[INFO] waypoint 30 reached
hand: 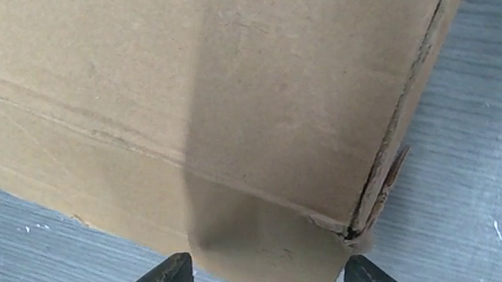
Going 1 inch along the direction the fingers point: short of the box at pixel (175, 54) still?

Yes

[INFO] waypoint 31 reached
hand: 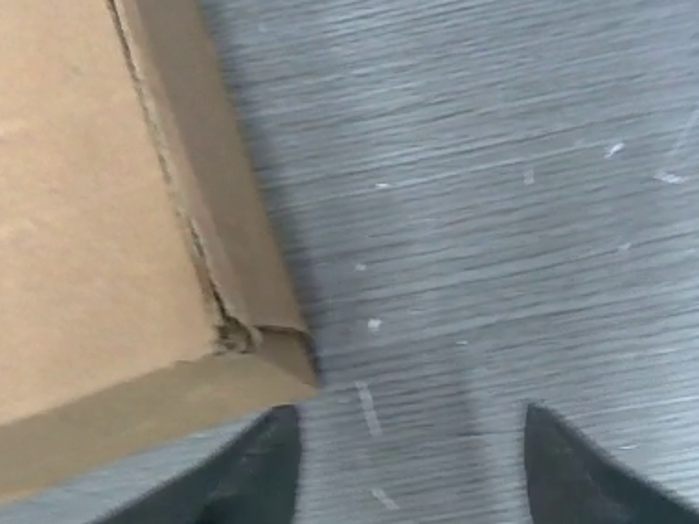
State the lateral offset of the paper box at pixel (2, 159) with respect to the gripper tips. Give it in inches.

3.6 inches left

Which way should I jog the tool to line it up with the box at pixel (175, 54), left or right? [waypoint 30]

Left

